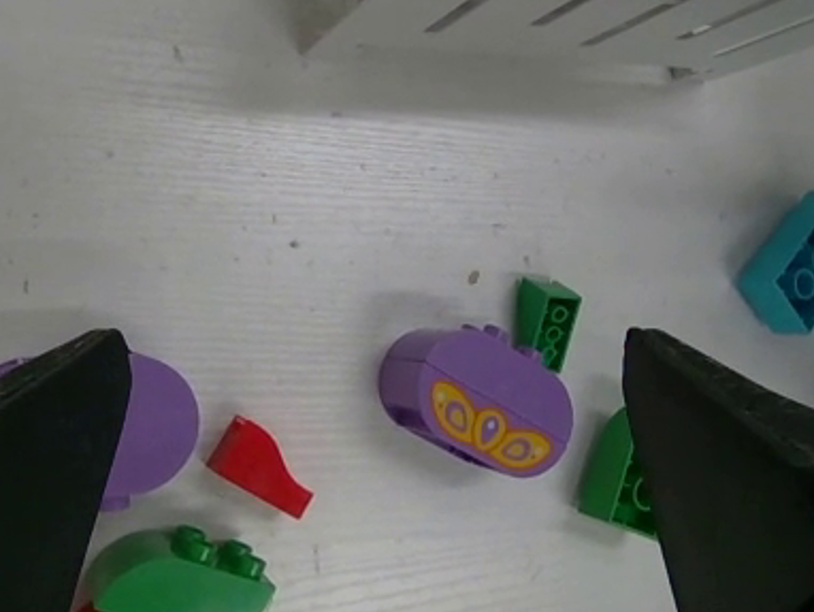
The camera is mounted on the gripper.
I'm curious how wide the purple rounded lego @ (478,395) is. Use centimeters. Close to 4.3 cm.
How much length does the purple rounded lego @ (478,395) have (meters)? 0.069 m, roughly.
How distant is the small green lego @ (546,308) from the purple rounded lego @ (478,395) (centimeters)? About 5.0 cm apart.
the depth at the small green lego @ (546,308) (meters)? I'd say 0.306 m.
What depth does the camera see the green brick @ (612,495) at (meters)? About 0.310 m.
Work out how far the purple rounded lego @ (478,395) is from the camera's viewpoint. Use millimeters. 275 mm or so.
